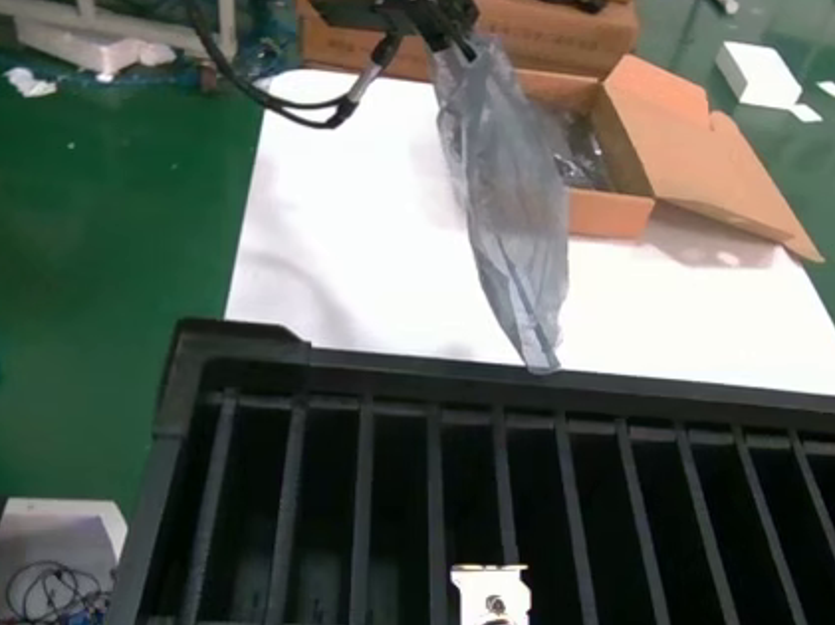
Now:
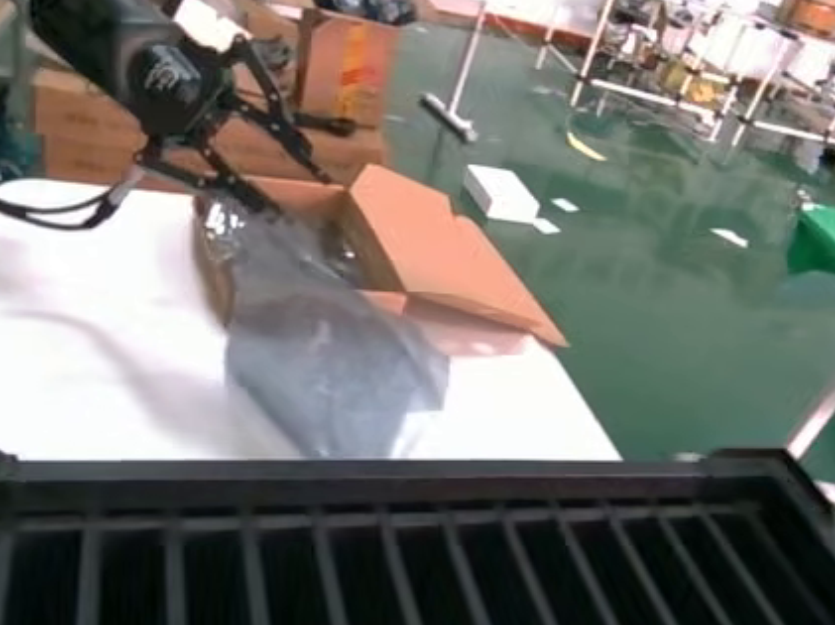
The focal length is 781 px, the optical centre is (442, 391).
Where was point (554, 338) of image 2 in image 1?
[806, 251]
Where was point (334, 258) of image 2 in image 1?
[581, 156]
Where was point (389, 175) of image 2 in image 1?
[647, 68]
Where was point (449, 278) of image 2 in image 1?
[700, 183]
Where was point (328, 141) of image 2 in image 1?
[572, 17]
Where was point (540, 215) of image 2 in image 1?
[801, 100]
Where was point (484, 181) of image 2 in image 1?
[741, 61]
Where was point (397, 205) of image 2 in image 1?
[653, 102]
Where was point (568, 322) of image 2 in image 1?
[818, 224]
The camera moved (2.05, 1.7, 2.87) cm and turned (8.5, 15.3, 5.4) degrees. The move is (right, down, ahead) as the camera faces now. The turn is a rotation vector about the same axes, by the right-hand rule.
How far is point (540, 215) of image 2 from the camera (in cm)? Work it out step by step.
Match in image 1: (801, 100)
Lens distortion: small
Without the rotation = (801, 100) rotated by (-8.5, -15.3, -5.4) degrees = (542, 223)
Parallax in y = 223 - 215 = 8 px, too small to triangulate
Estimated depth ≈ 310.2 cm
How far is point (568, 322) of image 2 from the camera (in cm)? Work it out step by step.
Match in image 1: (818, 224)
Lens distortion: small
Without the rotation = (818, 224) rotated by (-8.5, -15.3, -5.4) degrees = (570, 330)
Parallax in y = 330 - 322 = 8 px, too small to triangulate
Estimated depth ≈ 247.9 cm
